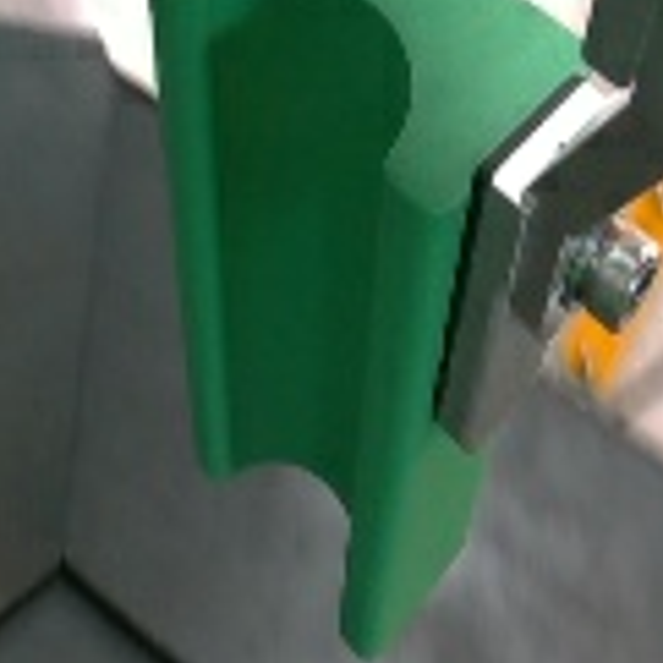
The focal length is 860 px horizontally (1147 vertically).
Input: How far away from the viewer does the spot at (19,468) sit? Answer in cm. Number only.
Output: 39.3
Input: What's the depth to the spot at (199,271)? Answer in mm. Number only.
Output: 163
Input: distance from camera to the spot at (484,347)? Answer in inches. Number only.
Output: 5.0
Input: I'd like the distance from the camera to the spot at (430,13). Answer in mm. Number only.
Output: 135
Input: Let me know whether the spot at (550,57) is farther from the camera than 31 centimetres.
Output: no
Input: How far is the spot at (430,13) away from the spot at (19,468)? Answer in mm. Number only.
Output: 316
